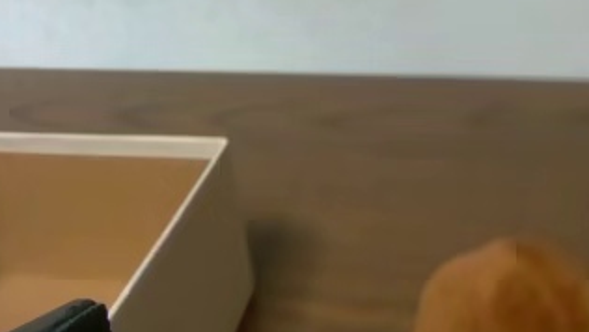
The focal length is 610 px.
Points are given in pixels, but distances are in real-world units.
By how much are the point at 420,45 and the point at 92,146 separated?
1.162ft

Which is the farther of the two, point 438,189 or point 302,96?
point 302,96

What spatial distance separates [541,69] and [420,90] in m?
0.12

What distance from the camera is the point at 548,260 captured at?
0.750 feet

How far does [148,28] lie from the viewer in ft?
2.15

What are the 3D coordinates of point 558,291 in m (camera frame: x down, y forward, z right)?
(0.048, 0.218, 0.100)

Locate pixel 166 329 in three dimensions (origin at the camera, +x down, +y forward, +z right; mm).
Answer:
(65, 256, -49)

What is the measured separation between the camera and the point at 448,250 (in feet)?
1.23

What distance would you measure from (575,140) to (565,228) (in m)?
0.12

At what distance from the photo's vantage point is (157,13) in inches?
25.36

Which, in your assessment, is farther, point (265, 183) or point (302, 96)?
point (302, 96)

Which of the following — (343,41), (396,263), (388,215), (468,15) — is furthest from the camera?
(343,41)

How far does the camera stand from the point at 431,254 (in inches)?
14.77

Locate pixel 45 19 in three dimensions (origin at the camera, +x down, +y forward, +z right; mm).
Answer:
(-157, 684, -260)

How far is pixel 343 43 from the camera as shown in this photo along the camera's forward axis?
0.61 meters

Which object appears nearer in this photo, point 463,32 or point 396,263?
point 396,263

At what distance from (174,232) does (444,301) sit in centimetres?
11.5

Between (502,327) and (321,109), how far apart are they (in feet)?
1.20

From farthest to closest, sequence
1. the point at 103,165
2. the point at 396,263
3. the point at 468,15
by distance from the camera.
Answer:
the point at 468,15
the point at 396,263
the point at 103,165

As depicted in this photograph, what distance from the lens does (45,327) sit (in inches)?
3.67

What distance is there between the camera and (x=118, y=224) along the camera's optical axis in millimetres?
362

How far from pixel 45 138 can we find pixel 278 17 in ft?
1.05

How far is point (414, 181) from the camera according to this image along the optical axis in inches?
17.48
